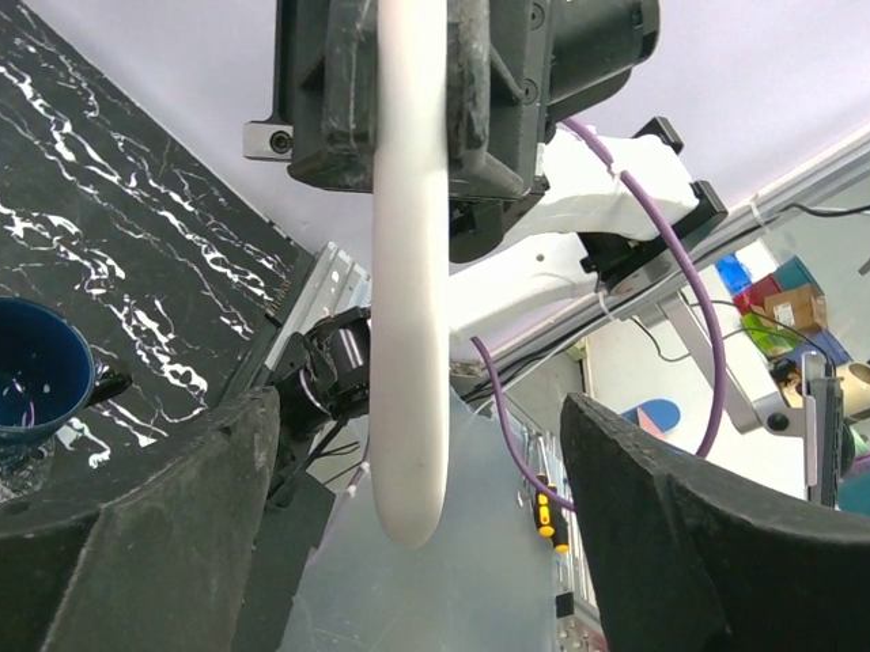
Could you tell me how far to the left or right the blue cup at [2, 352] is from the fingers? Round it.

28 cm left.

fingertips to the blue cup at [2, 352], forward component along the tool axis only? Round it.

Approximately 15 cm.

